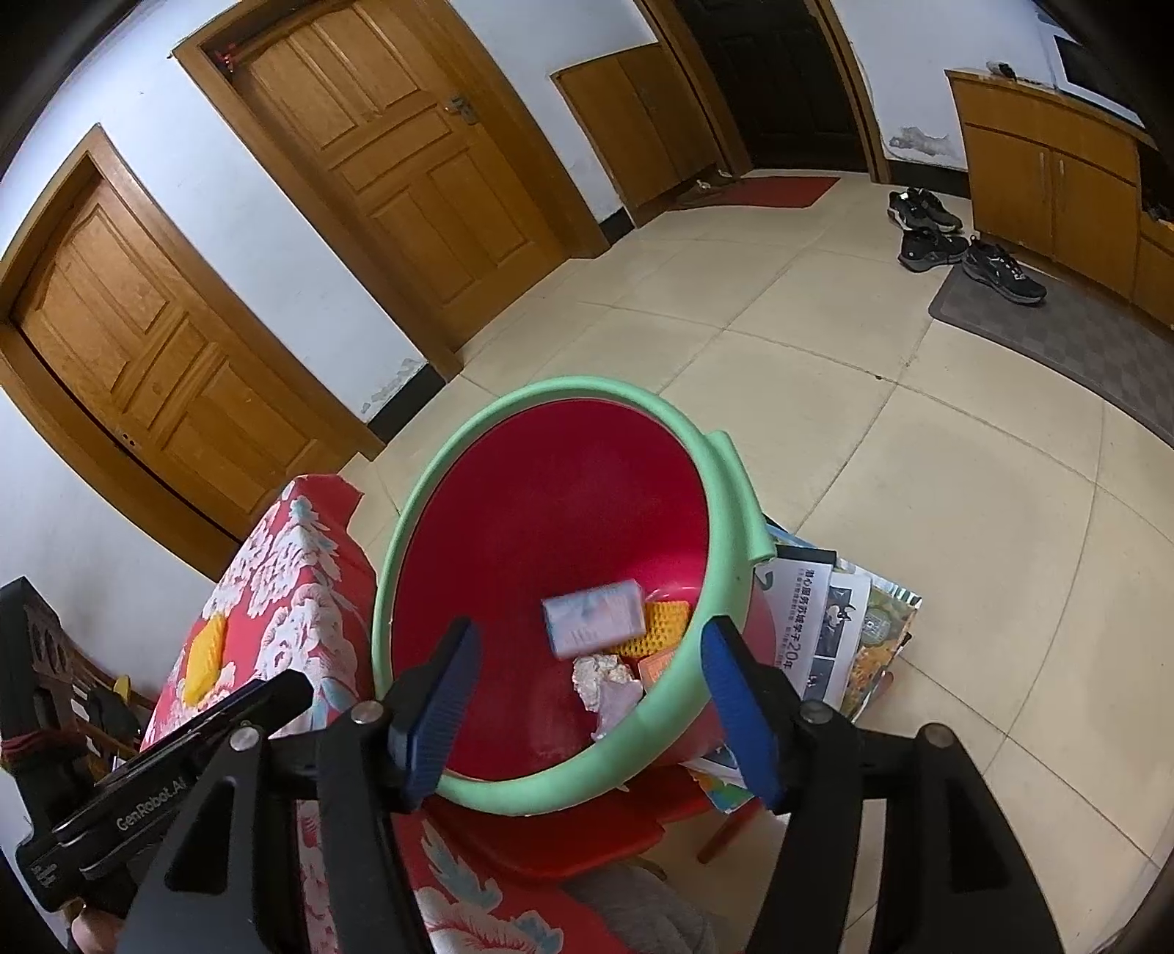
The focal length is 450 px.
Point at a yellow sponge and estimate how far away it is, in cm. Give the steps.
Position in the image: (665, 624)
Edges: (632, 659), (682, 600)
Apparent size = sqrt((682 - 632)**2 + (659 - 600)**2) = 77 px
Physical size ~ 7.4 cm
Depth = focal length * physical size / apparent size = 450 * 7.4 / 77 = 43.2 cm
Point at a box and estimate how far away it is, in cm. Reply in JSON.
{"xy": [593, 615], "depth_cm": 41.6}
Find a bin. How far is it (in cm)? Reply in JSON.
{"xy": [470, 470], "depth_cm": 31.8}
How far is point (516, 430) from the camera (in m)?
0.304
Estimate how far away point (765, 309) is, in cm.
108.0
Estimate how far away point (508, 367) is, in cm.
155.1
